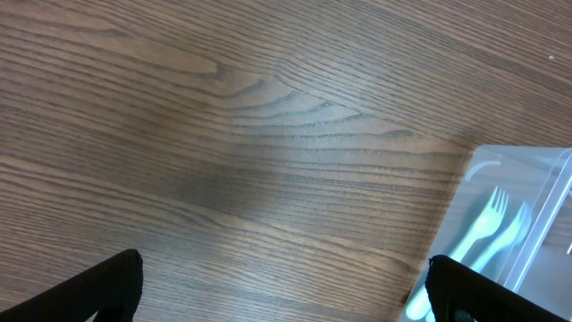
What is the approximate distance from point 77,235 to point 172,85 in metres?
0.154

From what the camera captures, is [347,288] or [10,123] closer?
[10,123]

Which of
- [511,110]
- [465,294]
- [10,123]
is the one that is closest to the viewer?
[465,294]

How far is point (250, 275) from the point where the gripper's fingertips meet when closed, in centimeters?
19.8

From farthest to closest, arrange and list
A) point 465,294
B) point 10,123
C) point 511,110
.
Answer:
point 511,110 > point 10,123 > point 465,294

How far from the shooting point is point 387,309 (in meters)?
0.302

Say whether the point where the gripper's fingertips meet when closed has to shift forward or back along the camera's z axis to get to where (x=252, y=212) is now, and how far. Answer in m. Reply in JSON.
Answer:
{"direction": "forward", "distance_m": 0.170}

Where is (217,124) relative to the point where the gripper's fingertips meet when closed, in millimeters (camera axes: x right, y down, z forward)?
(-59, -66, 153)

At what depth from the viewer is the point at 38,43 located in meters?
0.220

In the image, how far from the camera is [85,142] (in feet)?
0.776

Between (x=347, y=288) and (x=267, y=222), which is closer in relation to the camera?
(x=267, y=222)

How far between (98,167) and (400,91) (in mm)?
272

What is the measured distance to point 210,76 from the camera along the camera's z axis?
241 millimetres

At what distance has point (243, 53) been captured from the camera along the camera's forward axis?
24.1 centimetres

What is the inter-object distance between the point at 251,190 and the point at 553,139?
1.021 ft

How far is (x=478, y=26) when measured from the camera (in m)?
0.264

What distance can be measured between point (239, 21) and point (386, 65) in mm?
133

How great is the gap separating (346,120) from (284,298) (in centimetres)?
18.2

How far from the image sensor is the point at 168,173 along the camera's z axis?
0.250 metres

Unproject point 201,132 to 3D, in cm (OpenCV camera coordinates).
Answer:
(-7.3, -2.5, 24.8)

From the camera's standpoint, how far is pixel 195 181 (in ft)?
0.832

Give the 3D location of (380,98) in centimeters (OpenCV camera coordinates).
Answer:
(8.4, -5.8, 26.3)

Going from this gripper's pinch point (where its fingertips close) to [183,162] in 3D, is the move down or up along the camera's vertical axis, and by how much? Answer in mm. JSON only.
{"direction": "up", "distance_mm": 34}

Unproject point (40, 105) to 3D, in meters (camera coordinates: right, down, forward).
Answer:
(-0.196, -0.045, 0.228)

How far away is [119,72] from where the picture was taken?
231 millimetres

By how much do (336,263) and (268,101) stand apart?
0.168 meters

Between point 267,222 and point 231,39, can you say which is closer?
point 231,39
